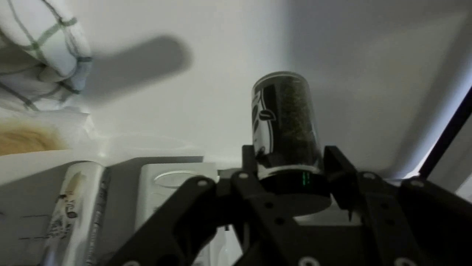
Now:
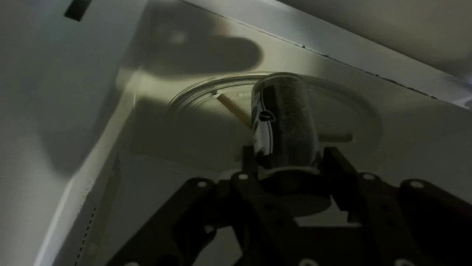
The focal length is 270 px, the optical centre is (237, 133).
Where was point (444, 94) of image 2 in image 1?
hidden
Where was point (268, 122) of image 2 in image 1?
moved
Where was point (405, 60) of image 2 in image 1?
hidden
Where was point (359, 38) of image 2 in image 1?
hidden
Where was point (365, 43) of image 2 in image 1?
hidden
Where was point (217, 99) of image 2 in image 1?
hidden
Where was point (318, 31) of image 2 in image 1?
hidden
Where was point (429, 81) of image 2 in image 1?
hidden
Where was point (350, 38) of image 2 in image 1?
hidden
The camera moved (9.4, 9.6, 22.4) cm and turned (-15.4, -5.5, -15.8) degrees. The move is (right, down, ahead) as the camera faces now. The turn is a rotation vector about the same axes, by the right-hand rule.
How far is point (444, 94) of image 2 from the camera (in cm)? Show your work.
Same point in image 1: hidden, so can't triangulate
Estimated depth ~ 27.2 cm
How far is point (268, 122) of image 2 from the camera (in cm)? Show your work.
Same point in image 1: it moved, so can't triangulate
Estimated depth ~ 17.3 cm
